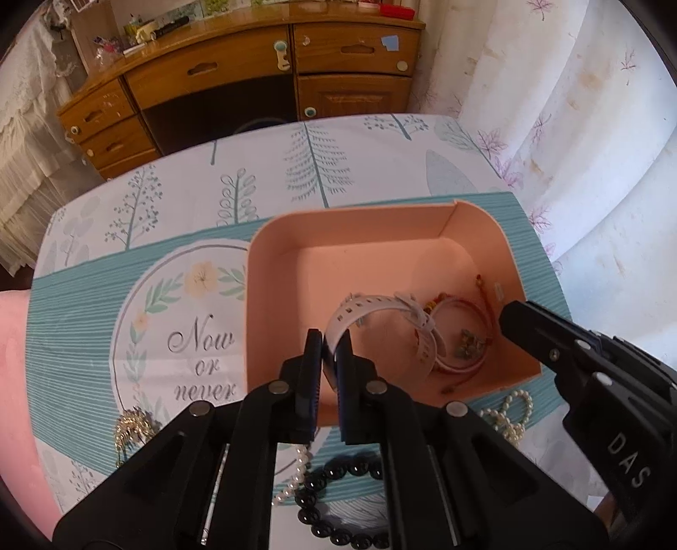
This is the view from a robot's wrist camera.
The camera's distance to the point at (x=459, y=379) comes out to 15.9cm.
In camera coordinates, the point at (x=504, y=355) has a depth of 15.4cm.
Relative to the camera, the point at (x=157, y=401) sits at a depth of 14.9cm.
